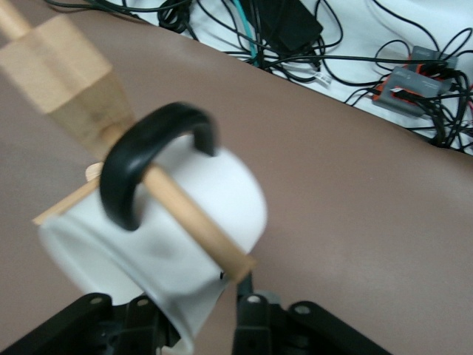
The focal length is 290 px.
which one closer to camera, the wooden peg or the power brick?
wooden peg
Distance of the wooden peg at (196,225) relative to the power brick at (309,41)? Report lengths in mm.
501
